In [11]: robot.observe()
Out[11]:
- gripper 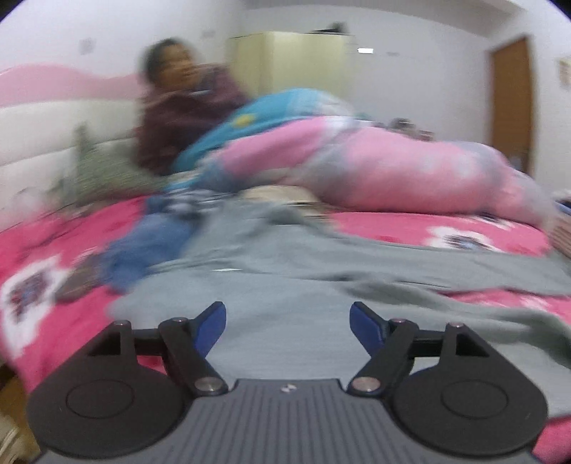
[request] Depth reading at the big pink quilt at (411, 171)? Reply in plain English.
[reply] By my estimate, the big pink quilt at (411, 171) is 69.7 centimetres from the camera.
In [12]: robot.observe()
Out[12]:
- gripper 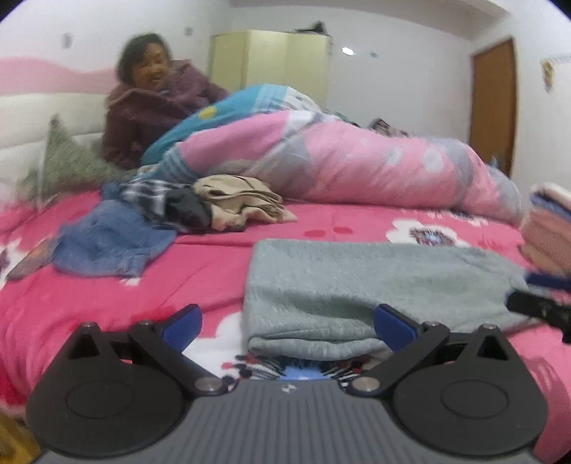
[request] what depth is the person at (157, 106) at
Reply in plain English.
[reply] The person at (157, 106) is at a depth of 76.0 centimetres.
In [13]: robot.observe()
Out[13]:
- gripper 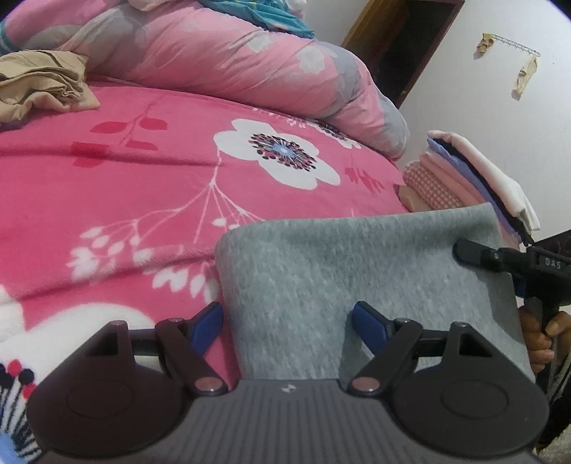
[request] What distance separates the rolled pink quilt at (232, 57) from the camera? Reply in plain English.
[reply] The rolled pink quilt at (232, 57) lies at roughly 46.6 centimetres from the camera.
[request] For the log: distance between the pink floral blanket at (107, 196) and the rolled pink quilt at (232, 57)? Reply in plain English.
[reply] Measured in 3D, the distance from the pink floral blanket at (107, 196) to the rolled pink quilt at (232, 57) is 45.4 centimetres.
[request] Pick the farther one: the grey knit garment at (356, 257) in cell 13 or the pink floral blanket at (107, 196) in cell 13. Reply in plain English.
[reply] Comparing the pink floral blanket at (107, 196) in cell 13 and the grey knit garment at (356, 257) in cell 13, the more distant object is the pink floral blanket.
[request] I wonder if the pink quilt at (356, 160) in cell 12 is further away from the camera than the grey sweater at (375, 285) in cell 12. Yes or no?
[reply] Yes
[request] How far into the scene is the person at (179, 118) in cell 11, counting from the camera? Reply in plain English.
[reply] In camera coordinates, the person at (179, 118) in cell 11 has a depth of 78.8 centimetres.
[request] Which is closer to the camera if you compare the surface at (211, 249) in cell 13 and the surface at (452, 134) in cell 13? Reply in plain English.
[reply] Of the surface at (452, 134) in cell 13 and the surface at (211, 249) in cell 13, the one nearer the lens is the surface at (211, 249) in cell 13.
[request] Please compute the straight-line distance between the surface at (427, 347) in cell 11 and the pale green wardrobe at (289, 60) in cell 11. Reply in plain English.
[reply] A straight line from the surface at (427, 347) in cell 11 to the pale green wardrobe at (289, 60) in cell 11 would be 242.4 centimetres long.
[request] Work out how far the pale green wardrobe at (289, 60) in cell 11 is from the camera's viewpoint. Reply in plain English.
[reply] The z-distance from the camera to the pale green wardrobe at (289, 60) in cell 11 is 190.2 centimetres.
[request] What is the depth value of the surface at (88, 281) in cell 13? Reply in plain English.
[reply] The surface at (88, 281) in cell 13 lies at roughly 13.1 centimetres from the camera.
